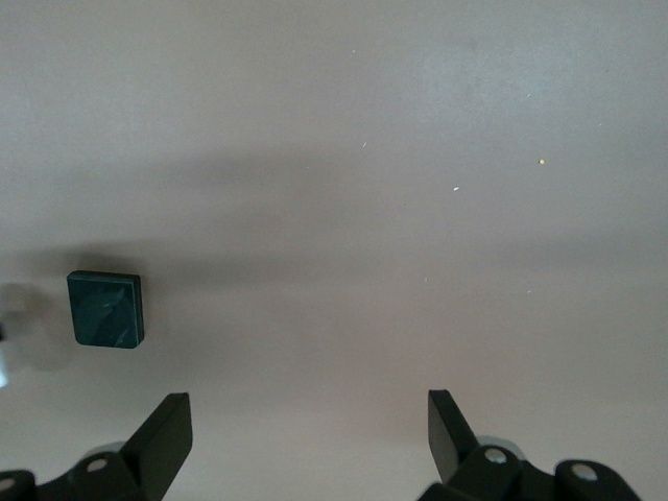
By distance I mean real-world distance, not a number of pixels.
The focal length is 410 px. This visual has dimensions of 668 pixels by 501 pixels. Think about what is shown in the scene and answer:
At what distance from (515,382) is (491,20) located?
1.221 feet

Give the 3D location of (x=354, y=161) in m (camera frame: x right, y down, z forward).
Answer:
(0.017, -0.087, 0.389)

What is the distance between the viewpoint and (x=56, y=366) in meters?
0.477

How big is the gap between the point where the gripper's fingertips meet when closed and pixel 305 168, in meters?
0.269

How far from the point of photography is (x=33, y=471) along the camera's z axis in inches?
20.86

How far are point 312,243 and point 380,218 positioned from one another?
74 millimetres

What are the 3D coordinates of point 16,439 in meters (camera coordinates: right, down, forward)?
(-0.411, 0.241, 0.514)

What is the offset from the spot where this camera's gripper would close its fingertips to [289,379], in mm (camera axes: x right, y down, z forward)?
(-44, 88, 304)

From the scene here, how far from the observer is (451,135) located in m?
0.378

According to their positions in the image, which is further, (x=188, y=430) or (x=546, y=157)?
(x=546, y=157)

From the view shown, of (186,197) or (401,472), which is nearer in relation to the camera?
(186,197)

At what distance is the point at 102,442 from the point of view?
510 mm

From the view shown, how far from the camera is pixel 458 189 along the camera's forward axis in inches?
15.47

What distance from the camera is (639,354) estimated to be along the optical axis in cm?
43.8

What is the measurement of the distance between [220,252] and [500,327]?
1.016 ft

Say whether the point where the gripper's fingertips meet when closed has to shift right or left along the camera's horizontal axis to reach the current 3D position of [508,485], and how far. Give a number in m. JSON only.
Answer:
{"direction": "right", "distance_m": 0.051}

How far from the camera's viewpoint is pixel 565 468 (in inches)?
3.84

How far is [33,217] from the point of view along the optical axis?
1.376 feet

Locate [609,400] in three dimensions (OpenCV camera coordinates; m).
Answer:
(0.311, 0.170, 0.457)

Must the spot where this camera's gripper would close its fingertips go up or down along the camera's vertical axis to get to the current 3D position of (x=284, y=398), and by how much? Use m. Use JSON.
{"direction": "down", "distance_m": 0.113}

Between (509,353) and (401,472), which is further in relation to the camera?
(401,472)

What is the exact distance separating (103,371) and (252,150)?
0.320 metres

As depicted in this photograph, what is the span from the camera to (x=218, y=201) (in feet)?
1.333

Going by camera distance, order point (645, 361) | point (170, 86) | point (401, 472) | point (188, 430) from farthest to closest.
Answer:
point (401, 472), point (645, 361), point (170, 86), point (188, 430)

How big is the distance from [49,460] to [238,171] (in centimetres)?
46.6

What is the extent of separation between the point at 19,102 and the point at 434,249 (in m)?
0.429

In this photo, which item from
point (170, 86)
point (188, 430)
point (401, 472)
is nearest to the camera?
point (188, 430)
